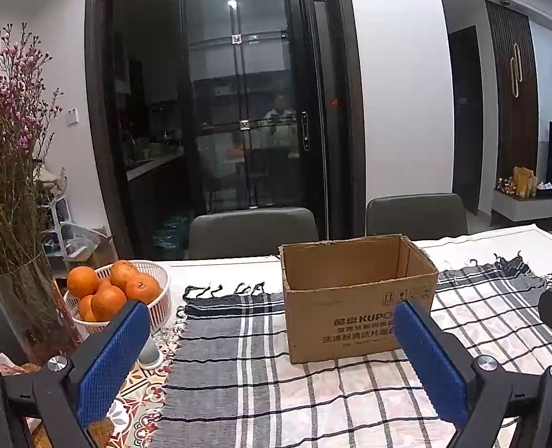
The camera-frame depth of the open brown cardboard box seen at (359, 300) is 0.4 m.
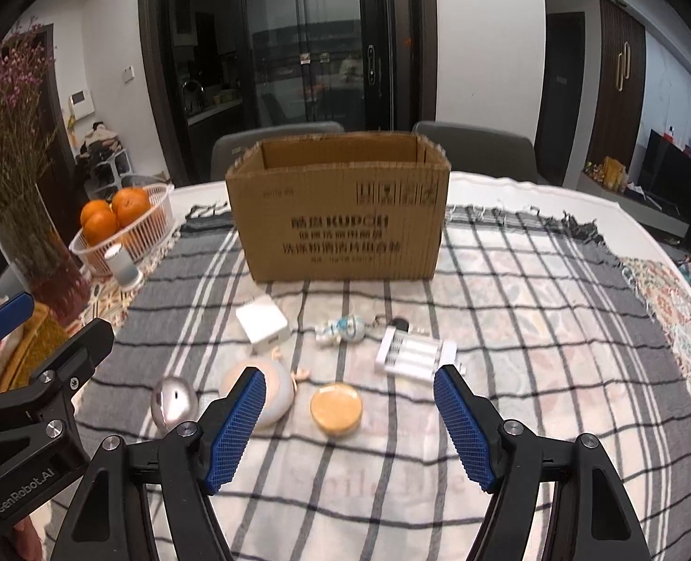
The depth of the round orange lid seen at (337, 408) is 0.2 m.
